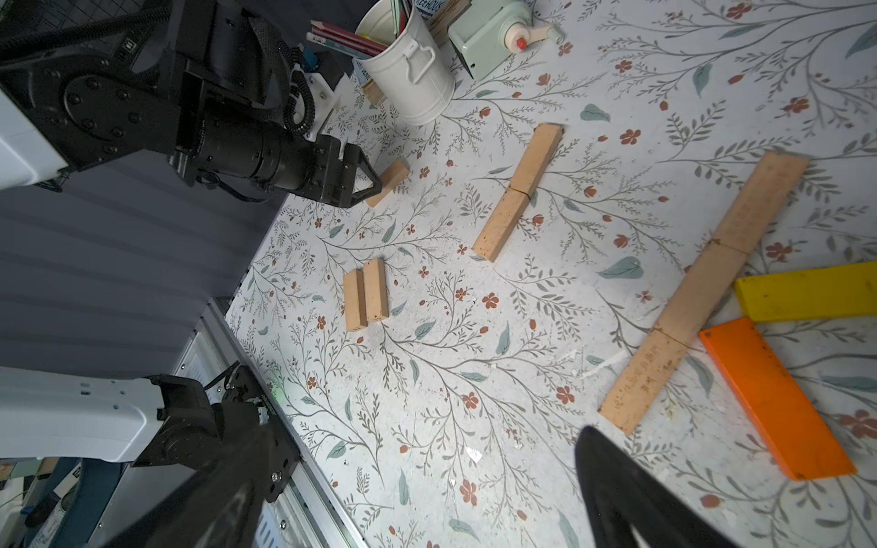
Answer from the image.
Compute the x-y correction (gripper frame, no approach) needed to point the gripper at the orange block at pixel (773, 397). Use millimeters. 221 mm right, then 68 mm down
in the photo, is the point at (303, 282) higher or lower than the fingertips higher
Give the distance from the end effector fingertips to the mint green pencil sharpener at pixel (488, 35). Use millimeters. ~418 mm
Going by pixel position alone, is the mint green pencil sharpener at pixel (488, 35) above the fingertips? yes
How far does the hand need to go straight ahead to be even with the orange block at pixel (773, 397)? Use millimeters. ~80 mm
